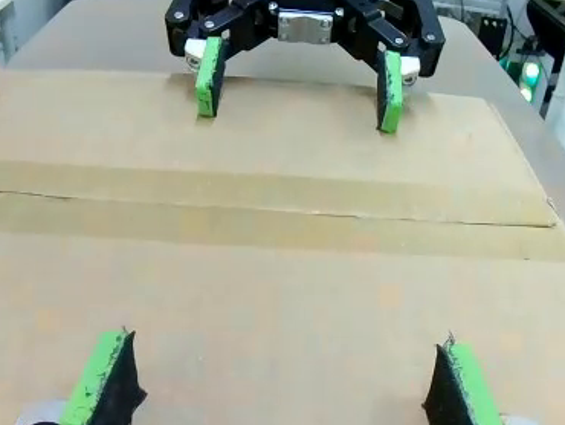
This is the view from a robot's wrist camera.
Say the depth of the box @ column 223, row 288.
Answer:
172 mm
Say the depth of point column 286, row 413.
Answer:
137 mm
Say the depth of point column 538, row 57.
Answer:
1923 mm
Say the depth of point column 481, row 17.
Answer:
1551 mm
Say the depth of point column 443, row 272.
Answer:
189 mm
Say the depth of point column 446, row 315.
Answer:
168 mm
